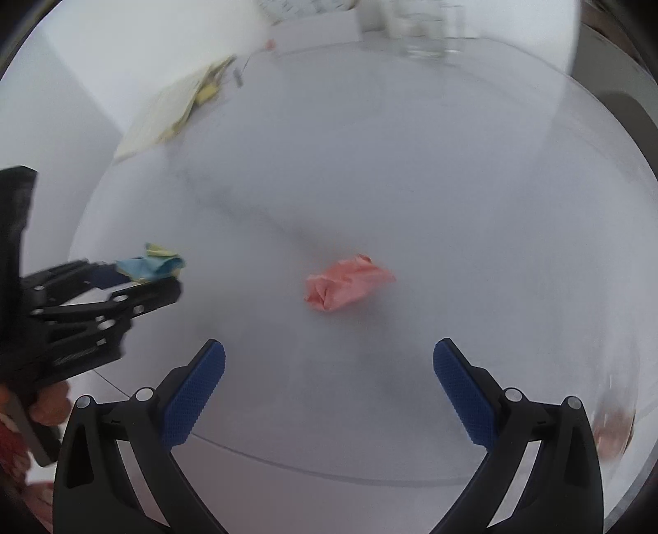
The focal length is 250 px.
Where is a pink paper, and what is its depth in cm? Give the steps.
Pixel: (353, 279)
Edges: (307, 301), (376, 266)
Apparent span = sqrt((376 - 307)^2 + (301 - 266)^2) = 77 px
Actual span: about 5.3 cm
Distance = focal length * actual span / apparent span = 250 * 5.3 / 77 = 17.2 cm
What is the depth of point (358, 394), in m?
0.148
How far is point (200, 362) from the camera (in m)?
0.084
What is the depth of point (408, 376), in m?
0.146
